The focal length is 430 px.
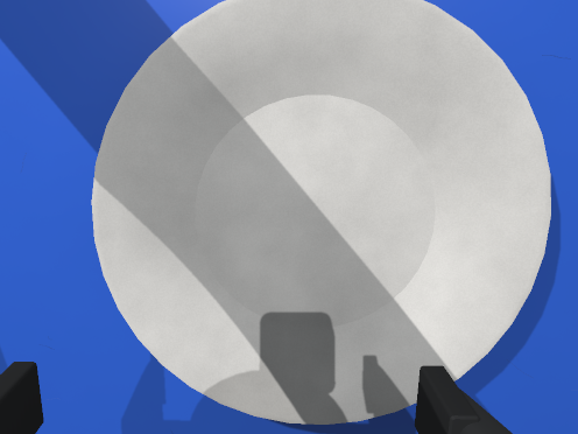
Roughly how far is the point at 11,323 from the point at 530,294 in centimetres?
28.8

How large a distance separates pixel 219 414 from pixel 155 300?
3.38 inches

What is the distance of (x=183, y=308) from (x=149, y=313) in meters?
0.017

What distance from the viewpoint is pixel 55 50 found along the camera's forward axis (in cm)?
20.7

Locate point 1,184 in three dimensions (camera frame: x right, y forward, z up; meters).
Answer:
(-0.152, 0.222, 0.017)

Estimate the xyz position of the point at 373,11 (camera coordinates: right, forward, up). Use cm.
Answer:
(3.6, 18.6, 8.8)

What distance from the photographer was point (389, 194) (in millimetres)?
220

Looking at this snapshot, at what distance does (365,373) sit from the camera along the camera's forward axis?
0.760 feet

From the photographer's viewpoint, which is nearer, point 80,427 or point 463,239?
point 463,239

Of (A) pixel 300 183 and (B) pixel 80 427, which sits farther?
(B) pixel 80 427

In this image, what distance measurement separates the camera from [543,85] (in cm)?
21.2

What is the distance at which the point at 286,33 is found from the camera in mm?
192

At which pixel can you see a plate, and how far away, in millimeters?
[321,200], 220 millimeters

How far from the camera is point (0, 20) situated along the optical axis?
203 mm

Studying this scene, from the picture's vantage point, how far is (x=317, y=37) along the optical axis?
0.635 feet

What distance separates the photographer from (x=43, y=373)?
0.248m

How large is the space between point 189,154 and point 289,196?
0.054 metres
